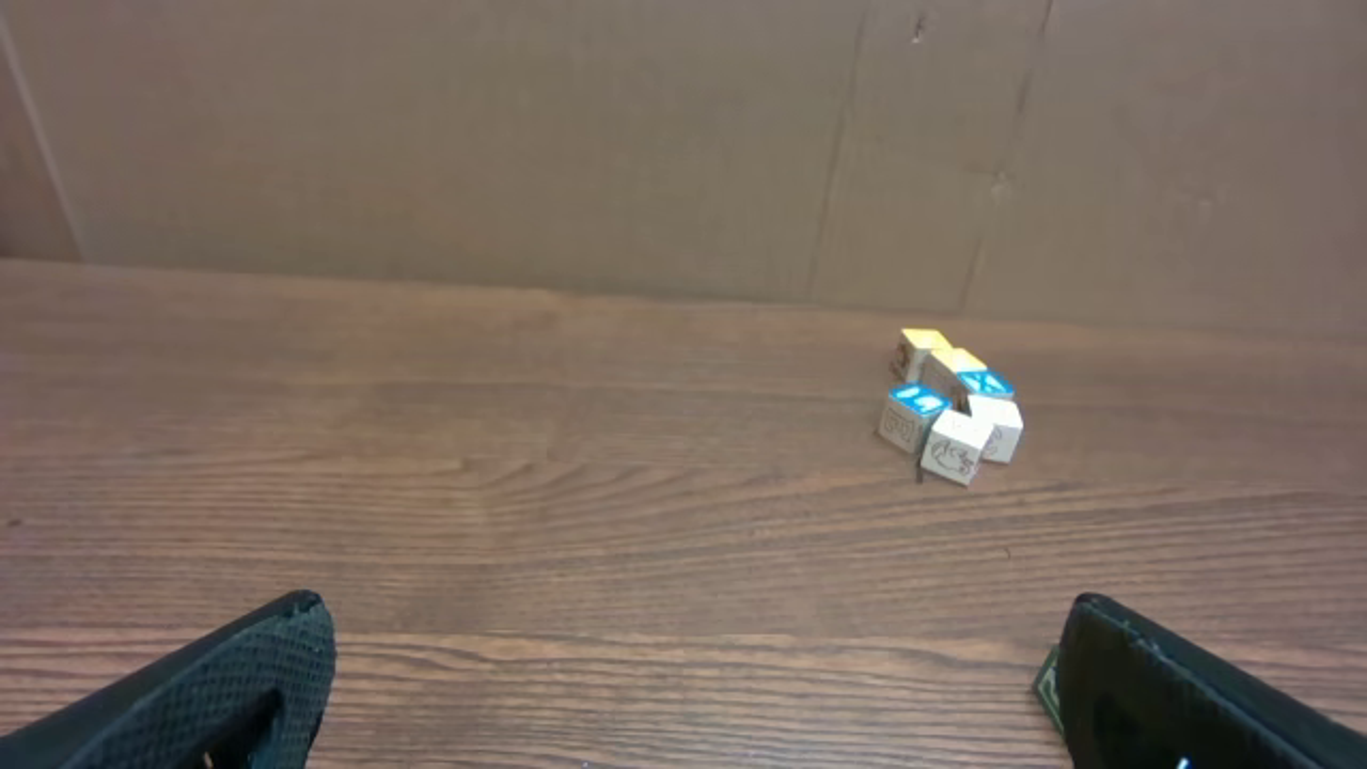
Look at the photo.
Would turning the camera right swing it away from or toward the yellow-ringed cube @ [919, 340]?
toward
With col = int(2 * x / width), which index would the blue-faced cube @ [913, 406] get, column 0 or column 1?
column 1
